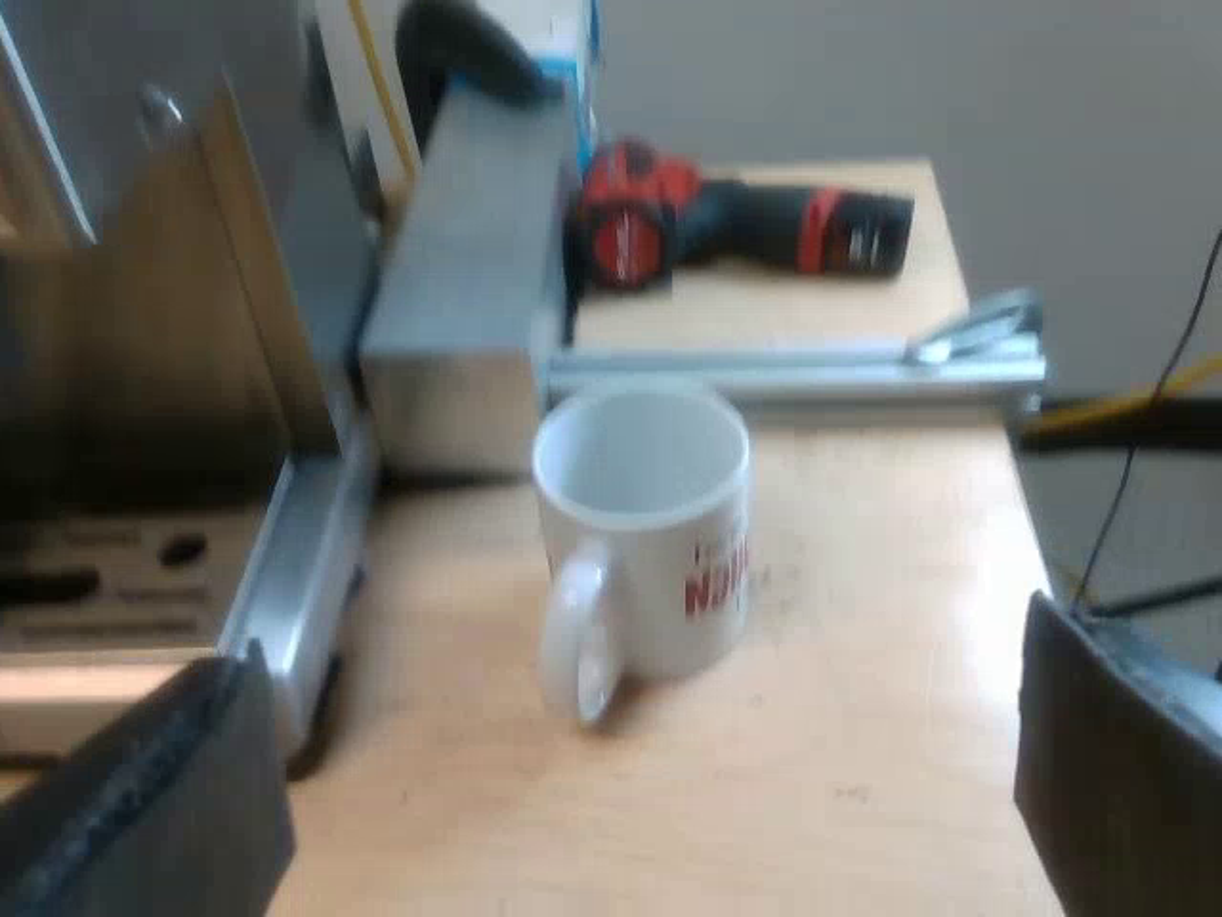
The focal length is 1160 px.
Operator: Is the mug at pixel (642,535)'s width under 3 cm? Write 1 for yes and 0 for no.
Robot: 0
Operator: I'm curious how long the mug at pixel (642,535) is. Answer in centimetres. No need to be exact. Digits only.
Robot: 12
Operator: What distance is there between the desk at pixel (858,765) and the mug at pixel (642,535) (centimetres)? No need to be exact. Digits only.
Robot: 12
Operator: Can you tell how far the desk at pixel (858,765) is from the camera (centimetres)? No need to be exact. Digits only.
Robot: 43
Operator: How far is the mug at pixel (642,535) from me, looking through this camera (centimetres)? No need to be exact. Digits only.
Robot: 40
